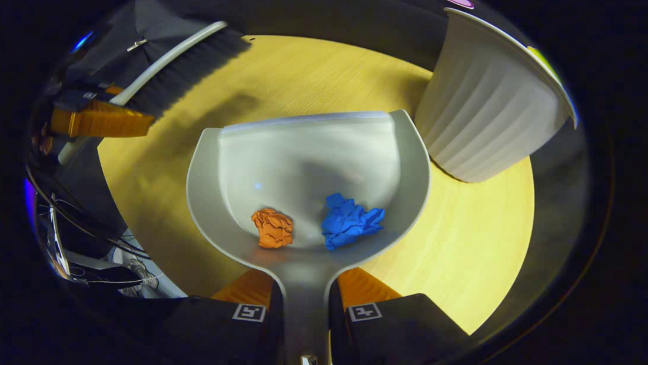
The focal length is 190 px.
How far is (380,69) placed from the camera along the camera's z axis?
0.969 ft

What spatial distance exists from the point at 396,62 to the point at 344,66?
13.3 cm

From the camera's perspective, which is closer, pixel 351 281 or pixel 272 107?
pixel 351 281

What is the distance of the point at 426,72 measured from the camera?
1.007 feet

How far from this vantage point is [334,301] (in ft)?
0.28

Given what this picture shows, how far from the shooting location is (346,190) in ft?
0.54

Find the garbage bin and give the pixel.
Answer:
(486, 118)

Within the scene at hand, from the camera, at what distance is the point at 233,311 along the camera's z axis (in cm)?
6.0

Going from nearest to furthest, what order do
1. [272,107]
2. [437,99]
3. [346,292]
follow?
1. [346,292]
2. [437,99]
3. [272,107]

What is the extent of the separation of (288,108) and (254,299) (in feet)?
0.84

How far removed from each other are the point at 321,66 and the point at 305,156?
26.1cm

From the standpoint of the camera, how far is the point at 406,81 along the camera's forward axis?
0.28m

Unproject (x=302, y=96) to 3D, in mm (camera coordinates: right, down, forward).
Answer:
(-30, -147, 257)

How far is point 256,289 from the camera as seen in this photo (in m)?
0.09

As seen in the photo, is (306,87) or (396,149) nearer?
(396,149)

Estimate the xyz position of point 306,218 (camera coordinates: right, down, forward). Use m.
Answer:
(-0.014, 0.036, 0.160)

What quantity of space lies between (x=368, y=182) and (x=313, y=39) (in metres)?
0.49

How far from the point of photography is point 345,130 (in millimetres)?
165
